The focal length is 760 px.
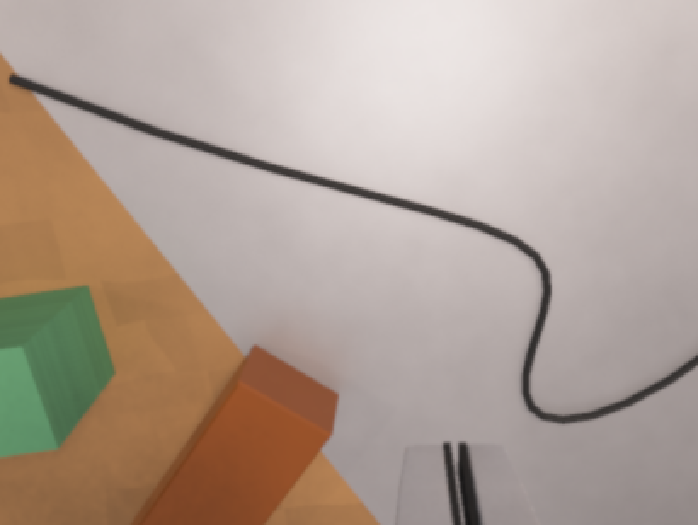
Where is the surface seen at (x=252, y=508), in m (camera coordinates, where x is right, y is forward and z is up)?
(-0.042, 0.343, -0.109)

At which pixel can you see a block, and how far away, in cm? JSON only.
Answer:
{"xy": [227, 479], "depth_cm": 33.9}

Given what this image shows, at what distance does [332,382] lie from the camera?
14.20 inches

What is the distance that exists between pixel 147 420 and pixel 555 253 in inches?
8.21

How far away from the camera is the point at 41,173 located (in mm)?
336

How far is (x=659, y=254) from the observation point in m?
0.328

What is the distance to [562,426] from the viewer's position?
360mm

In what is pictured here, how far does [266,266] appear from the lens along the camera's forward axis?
34.3 centimetres

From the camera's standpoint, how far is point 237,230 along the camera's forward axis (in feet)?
1.110

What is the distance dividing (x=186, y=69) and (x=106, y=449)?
189 mm

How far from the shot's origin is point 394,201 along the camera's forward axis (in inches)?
12.77

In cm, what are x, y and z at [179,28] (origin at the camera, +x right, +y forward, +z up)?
(-6.7, 31.1, 9.4)

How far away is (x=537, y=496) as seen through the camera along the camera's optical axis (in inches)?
14.76
